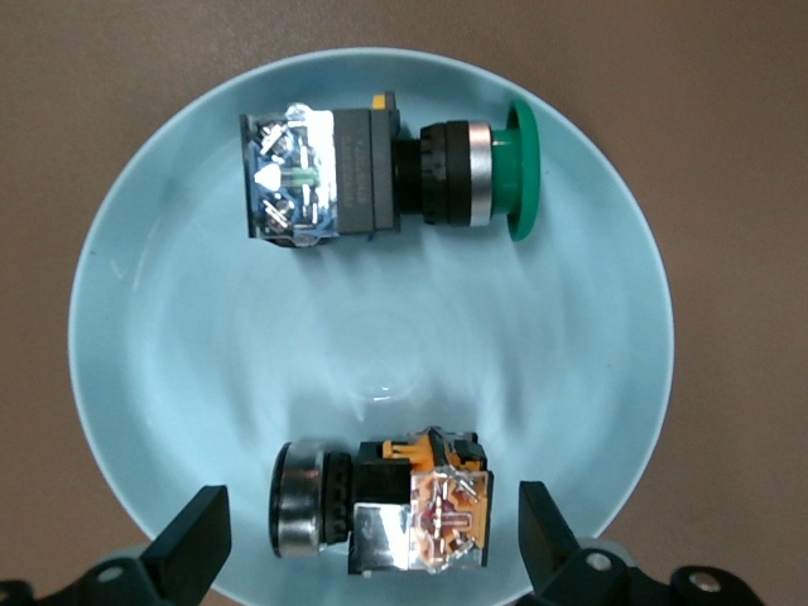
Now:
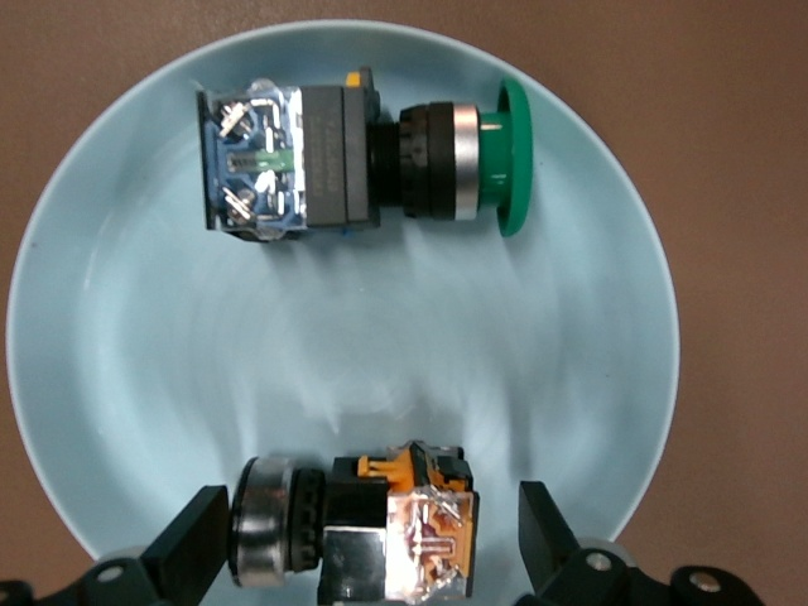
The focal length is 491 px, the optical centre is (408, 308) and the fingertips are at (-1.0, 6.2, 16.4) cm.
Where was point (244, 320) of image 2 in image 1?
[277, 318]
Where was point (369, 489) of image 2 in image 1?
[394, 469]
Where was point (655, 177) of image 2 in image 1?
[652, 183]
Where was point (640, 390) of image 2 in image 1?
[638, 380]
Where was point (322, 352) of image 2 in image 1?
[348, 347]
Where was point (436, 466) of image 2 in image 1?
[452, 449]
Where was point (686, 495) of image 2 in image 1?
[681, 476]
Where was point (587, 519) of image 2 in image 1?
[588, 507]
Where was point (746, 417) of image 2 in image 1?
[737, 403]
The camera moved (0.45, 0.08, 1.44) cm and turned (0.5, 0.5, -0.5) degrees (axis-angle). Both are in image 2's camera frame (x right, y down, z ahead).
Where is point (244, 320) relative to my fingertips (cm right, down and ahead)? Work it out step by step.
In image 1: (277, 318)
Lens distortion: small
With the camera's turn undone = (277, 318) rotated by (-0.5, -0.5, 0.5) degrees = (272, 321)
Disparity in x = 272 − 244 = 28 px
Pixels from centre = 272 − 408 = -136 px
Depth = (focal length × move right − pixels from centre × move ahead) ÷ disparity = (491 × 0.45 − (-136) × 1.44) ÷ 28 = (220.95 − (-195.84)) ÷ 28 = 416.79 ÷ 28 = 14.9 cm
Right of the camera = (x − centre x) × depth ÷ focal length = (244 − 408) × 14.9 ÷ 491 = -5.0 cm
Down from the camera = (y − centre y) × depth ÷ focal length = (320 − 308) × 14.9 ÷ 491 = 0.4 cm
From the fingertips = (right, down, depth) − fingertips = (-5.0, 0.4, 14.9) − (-1.0, 6.2, 16.4) = (-4.0, -5.8, -1.5) cm
Is that point where the fingertips would close? no
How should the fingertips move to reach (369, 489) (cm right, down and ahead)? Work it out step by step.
In image 1: (394, 469)
Lens distortion: small
With the camera's turn undone = (394, 469) rotated by (-0.5, -0.5, 0.5) degrees = (388, 474)
Disparity in x = 388 − 369 = 19 px
Pixels from centre = 388 − 408 = -20 px
Depth = (focal length × move right − pixels from centre × move ahead) ÷ disparity = (491 × 0.45 − (-20) × 1.44) ÷ 19 = (220.95 − (-28.8)) ÷ 19 = 249.75 ÷ 19 = 13.1 cm
Right of the camera = (x − centre x) × depth ÷ focal length = (369 − 408) × 13.1 ÷ 491 = -1.0 cm
Down from the camera = (y − centre y) × depth ÷ focal length = (489 − 308) × 13.1 ÷ 491 = 4.8 cm
From the fingertips = (right, down, depth) − fingertips = (-1.0, 4.8, 13.1) − (-1.0, 6.2, 16.4) = (0.0, -1.4, -3.3) cm
Is that point where the fingertips would close? maybe
